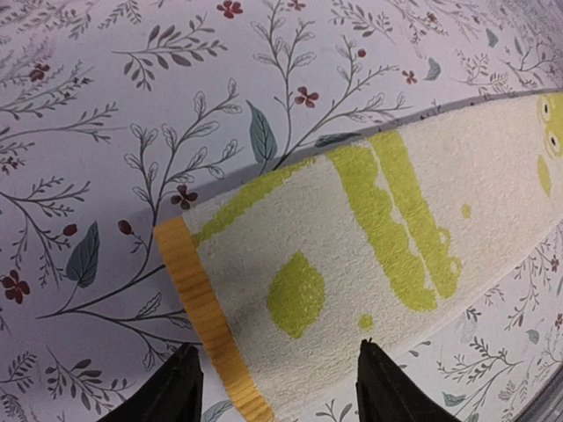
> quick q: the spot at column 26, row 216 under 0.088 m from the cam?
No
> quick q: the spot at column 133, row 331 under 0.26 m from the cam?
Yes
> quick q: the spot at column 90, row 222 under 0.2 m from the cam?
Yes
